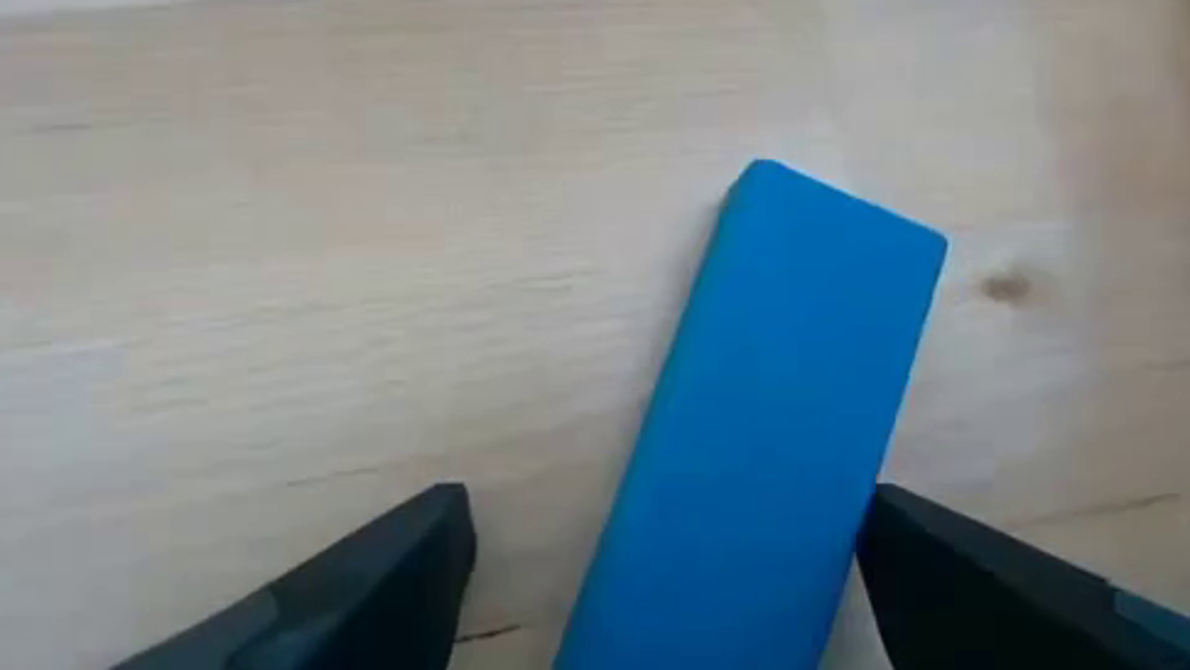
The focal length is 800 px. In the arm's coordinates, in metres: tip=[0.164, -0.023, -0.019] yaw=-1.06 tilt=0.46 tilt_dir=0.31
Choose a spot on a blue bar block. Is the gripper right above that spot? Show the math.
Blue bar block: pixel (761, 472)
Spot straight below the gripper: (681, 522)
Gap right in the image: about 0.008 m
Gap up in the image: about 0.007 m
Image right, in the arm's axes = (cos(yaw), sin(yaw)) = (cos(-1.06), sin(-1.06)) = (0.489, -0.872)
Image up, in the arm's axes = (-sin(yaw), cos(yaw)) = (0.872, 0.489)
Move = gap right * image right + gap up * image up = 0.008 * (0.489, -0.872) + 0.007 * (0.872, 0.489) = (0.010, -0.004) m
Target = tip + move = (0.164, -0.023) + (0.010, -0.004) = (0.174, -0.027) m
Distance to move = sqrt(0.010^2 + (-0.004)^2) = 0.011 m
Lined up (within 0.02 m)? 0.011 < 0.02, so yes
